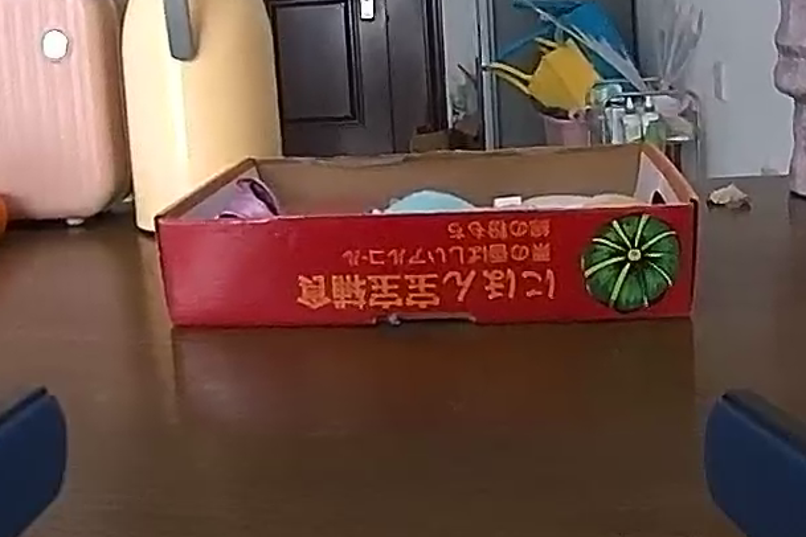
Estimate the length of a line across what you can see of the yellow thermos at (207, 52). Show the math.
Physical span ≈ 13.5 cm
Opposite edges: (122, 60), (273, 47)
Span in the image = √((273 − 122)² + (60 − 47)²) = 152 px
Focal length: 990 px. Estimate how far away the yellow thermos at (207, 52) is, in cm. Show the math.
Distance = focal length × physical span / span in the image = 990 × 13.5 / 152 = 87.9 cm
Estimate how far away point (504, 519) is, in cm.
35.5
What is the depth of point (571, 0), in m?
3.347
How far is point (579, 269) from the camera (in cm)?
56.1
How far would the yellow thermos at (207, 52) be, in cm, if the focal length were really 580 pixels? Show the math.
Distance = focal length × physical span / span in the image = 580 × 13.5 / 152 = 51.5 cm
